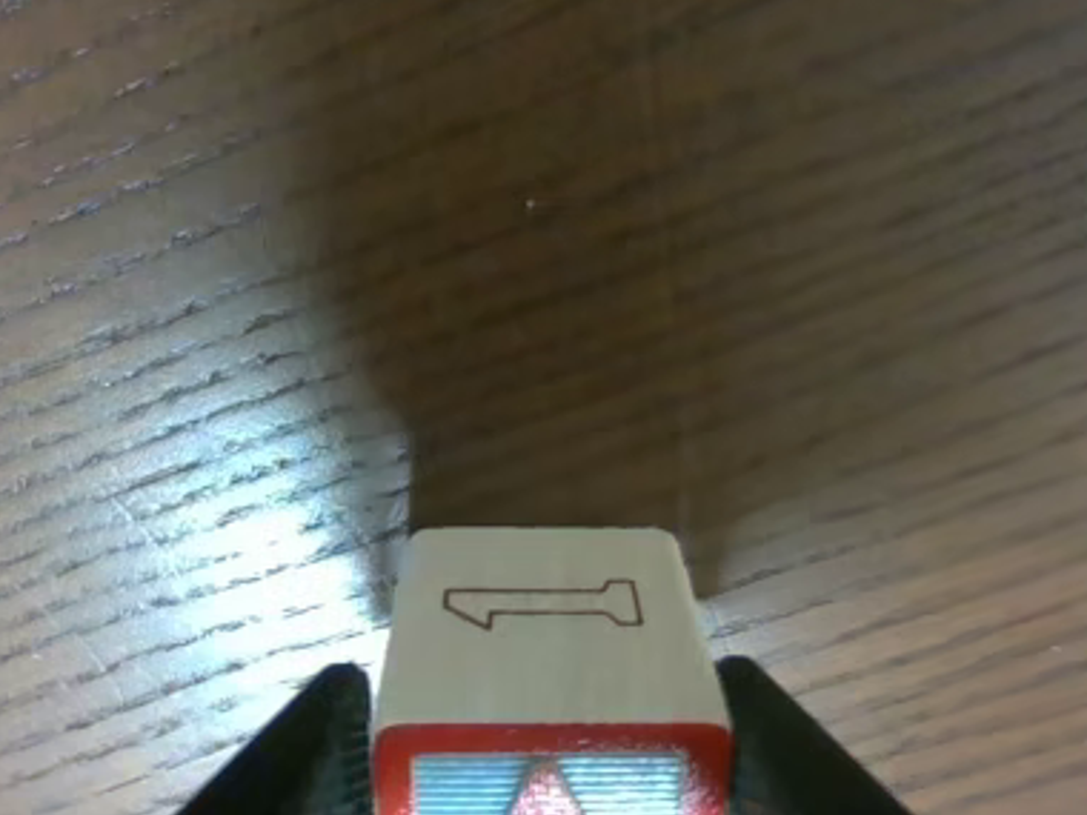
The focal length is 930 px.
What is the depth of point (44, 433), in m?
0.095
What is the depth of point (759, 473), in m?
0.098
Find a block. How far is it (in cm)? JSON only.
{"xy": [550, 707], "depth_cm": 7.5}
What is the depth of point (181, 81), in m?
0.082
